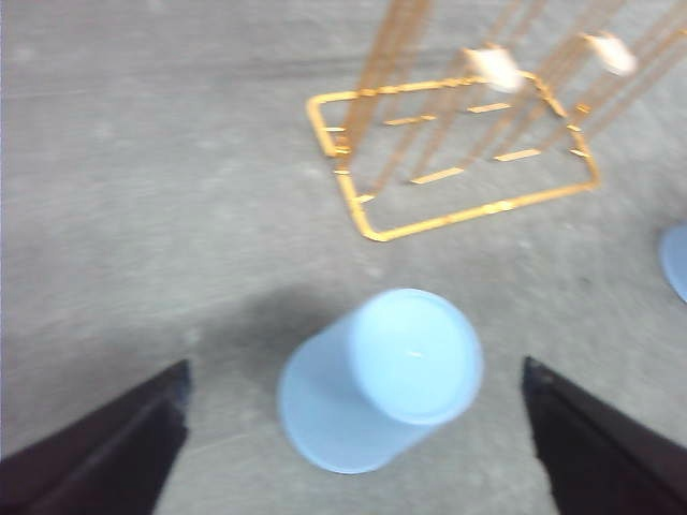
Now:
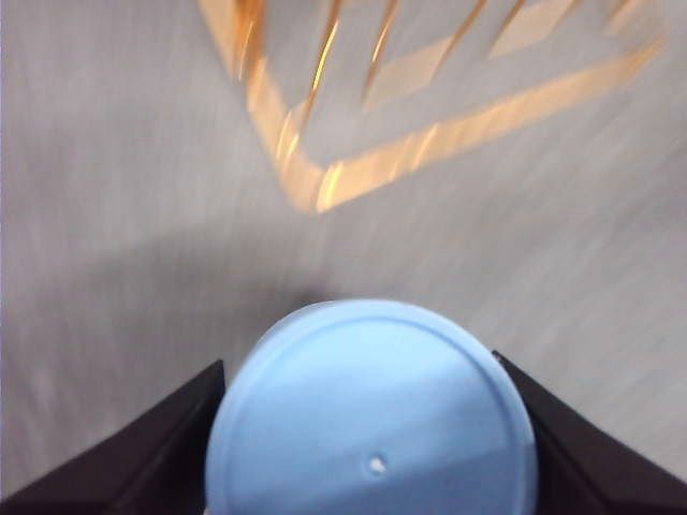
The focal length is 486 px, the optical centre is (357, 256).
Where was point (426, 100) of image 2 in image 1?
[454, 180]
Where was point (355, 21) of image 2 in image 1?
[408, 127]
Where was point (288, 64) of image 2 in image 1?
[364, 148]
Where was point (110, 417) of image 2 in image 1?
[236, 360]
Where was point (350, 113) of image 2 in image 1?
[403, 182]
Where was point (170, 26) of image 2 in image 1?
[290, 117]
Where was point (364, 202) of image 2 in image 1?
[411, 240]
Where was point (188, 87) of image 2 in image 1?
[299, 155]
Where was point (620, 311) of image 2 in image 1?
[590, 335]
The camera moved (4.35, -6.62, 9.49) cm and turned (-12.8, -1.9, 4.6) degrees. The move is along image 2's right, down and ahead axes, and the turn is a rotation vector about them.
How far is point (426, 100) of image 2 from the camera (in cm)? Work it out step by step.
Same point in image 1: (454, 180)
Lens distortion: small
With the camera's turn undone = (454, 180) rotated by (12.8, 1.9, -4.6) degrees = (466, 53)
Shift in y = 53 - 100 = -47 px
Pixels from centre = 53 - 256 = -203 px
Depth = (focal length * move down - pixels from centre * move ahead) / shift = (486 * (-6.62) - (-203) * 9.49) / (-47) = (-3217.32 - (-1926.47)) / (-47) = -1290.85 / (-47) = 27.5 cm
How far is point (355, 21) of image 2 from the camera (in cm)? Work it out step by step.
Same point in image 1: (408, 127)
Lens distortion: small
With the camera's turn undone = (408, 127) rotated by (12.8, 1.9, -4.6) degrees = (414, -4)
Shift in x = 414 - 355 = 59 px
Pixels from centre = 414 - 357 = 57 px
Depth = (focal length * move right - pixels from centre * move ahead) / shift = (486 * 4.35 - 57 * 9.49) / 59 = (2114.1 - 540.93) / 59 = 1573.17 / 59 = 26.7 cm
